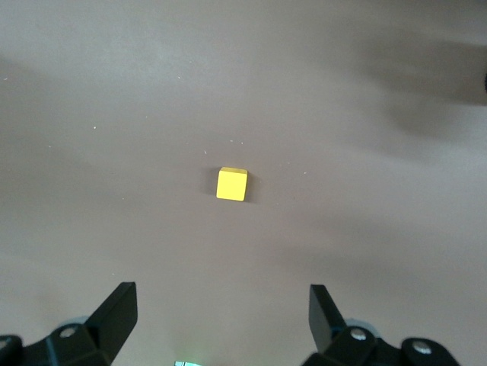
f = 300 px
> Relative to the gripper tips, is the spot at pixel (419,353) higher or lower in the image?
lower
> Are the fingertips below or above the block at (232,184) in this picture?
below
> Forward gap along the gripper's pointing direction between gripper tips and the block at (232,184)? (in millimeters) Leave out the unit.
366
